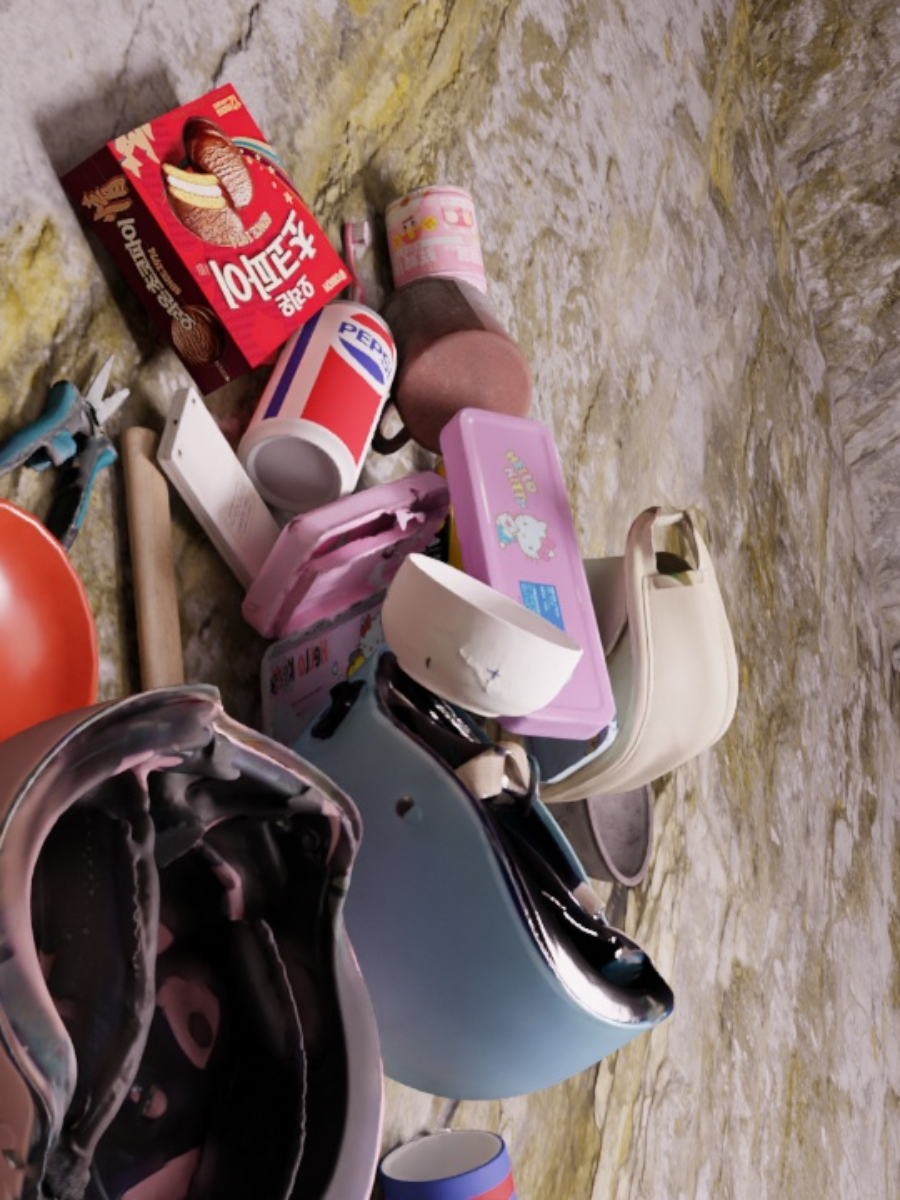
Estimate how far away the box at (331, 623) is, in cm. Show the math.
Endpoints: (446, 482), (262, 730)
Physical span ~ 18.4 cm
Span in the image = sqrt((446 - 262)**2 + (730 - 482)**2) = 309 px
Focal length ~ 1530 px
Depth = focal length * physical span / span in the image = 1530 * 18.4 / 309 = 91.1 cm
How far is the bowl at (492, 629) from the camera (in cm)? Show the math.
Endpoints: (386, 593), (563, 688)
Physical span ~ 10.4 cm
Span in the image = sqrt((563 - 386)**2 + (688 - 593)**2) = 201 px
Depth = focal length * physical span / span in the image = 1530 * 10.4 / 201 = 79.2 cm
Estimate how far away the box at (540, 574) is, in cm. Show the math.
Endpoints: (476, 408), (564, 778)
Physical span ~ 22.9 cm
Span in the image = sqrt((564 - 476)**2 + (778 - 408)**2) = 380 px
Depth = focal length * physical span / span in the image = 1530 * 22.9 / 380 = 92.2 cm
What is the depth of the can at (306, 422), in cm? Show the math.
Endpoints: (369, 307), (275, 511)
Physical span ~ 13.4 cm
Span in the image = sqrt((369 - 275)**2 + (511 - 307)**2) = 225 px
Depth = focal length * physical span / span in the image = 1530 * 13.4 / 225 = 91.1 cm
